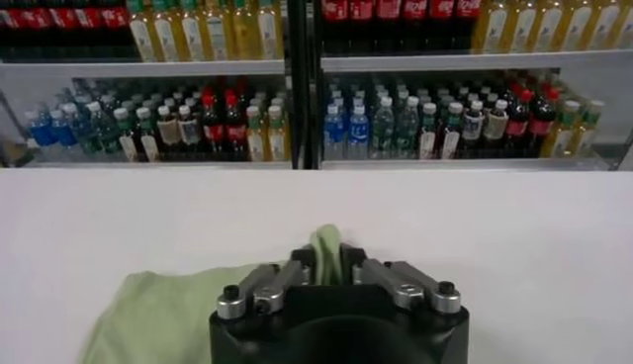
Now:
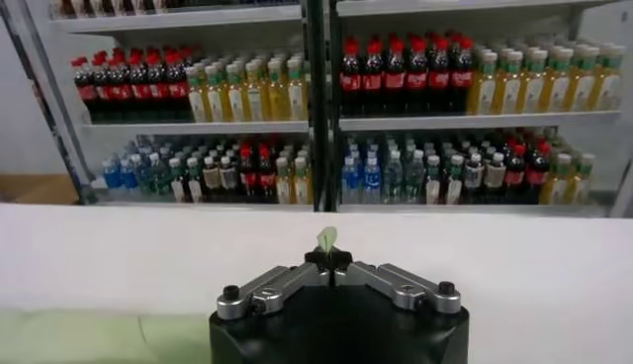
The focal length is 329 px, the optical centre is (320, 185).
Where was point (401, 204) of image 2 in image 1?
[390, 159]
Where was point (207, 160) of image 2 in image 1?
[162, 110]
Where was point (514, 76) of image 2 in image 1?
[529, 5]
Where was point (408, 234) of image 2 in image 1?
[458, 202]
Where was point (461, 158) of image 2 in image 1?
[460, 106]
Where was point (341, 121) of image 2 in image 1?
[324, 60]
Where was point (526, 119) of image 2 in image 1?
[536, 59]
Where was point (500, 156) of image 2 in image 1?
[504, 104]
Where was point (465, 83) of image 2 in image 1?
[472, 13]
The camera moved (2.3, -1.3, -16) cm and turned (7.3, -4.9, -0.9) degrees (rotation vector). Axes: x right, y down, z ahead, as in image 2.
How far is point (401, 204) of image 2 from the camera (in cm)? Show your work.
Match in image 1: (390, 159)
Lens distortion: small
Corrected for the turn = (390, 159) rotated by (-7.3, 4.9, 0.9) degrees = (420, 202)
Parallax in x = 420 - 401 = 19 px
Pixels from centre = 420 - 320 = 100 px
Depth = (focal length · move right - pixels from centre · move ahead) / parallax = (329 · 2.3 - 100 · (-16)) / 19 = (756.7 - (-1600)) / 19 = 2356.7 / 19 = 124.0 cm
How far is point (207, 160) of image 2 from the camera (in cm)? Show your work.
Match in image 1: (162, 110)
Lens distortion: small
Corrected for the turn = (162, 110) rotated by (-7.3, 4.9, 0.9) degrees = (199, 153)
Parallax in x = 199 - 207 = -8 px, too small to triangulate
Depth ≈ 126.0 cm
